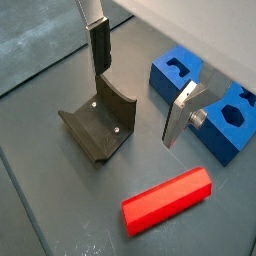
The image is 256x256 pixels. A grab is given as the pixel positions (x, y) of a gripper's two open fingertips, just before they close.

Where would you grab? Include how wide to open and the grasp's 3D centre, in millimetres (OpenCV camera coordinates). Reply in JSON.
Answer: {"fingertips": [[158, 181], [174, 226]], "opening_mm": 61, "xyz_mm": [70, 97, 269]}

